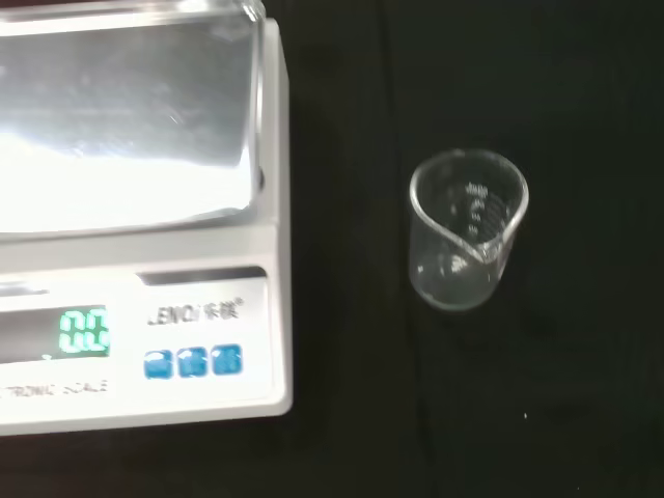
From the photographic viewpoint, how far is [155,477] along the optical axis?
11.73 inches

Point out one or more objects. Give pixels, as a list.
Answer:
- beaker [467,229]

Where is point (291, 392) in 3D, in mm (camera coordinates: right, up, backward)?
(-21, -68, -303)

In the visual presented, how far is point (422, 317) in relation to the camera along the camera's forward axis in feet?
1.104

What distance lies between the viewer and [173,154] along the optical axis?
0.317 m

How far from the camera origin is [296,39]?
0.456m

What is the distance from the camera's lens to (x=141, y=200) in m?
0.304

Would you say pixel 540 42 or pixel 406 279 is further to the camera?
pixel 540 42

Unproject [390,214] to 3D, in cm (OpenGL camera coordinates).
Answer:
(3.3, 2.1, -37.3)

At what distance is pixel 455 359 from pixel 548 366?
4.5 cm

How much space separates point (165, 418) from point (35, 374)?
6.5 centimetres

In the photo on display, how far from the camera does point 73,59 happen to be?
357 millimetres

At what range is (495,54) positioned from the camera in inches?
17.36

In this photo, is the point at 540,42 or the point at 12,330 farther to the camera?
the point at 540,42

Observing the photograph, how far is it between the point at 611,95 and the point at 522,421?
23.2cm

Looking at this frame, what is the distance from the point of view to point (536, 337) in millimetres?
328

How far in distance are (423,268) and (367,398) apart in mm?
72

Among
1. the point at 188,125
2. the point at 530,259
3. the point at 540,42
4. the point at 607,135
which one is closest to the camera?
the point at 188,125
